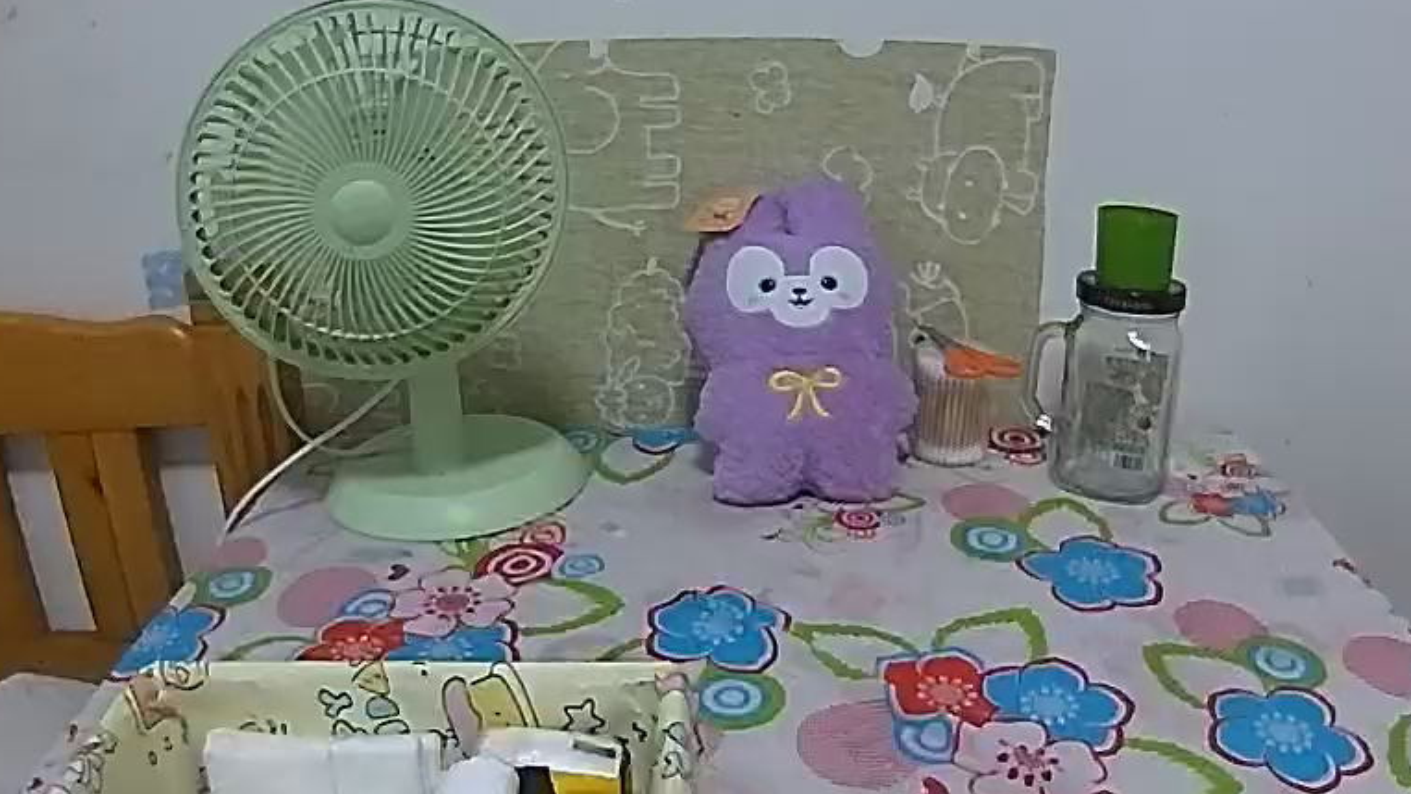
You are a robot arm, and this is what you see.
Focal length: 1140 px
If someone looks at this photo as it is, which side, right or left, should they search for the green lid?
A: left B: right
B
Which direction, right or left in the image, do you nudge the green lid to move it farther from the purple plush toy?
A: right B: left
A
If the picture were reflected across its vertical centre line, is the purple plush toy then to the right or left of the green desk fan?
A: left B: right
A
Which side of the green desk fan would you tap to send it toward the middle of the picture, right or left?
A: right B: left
B
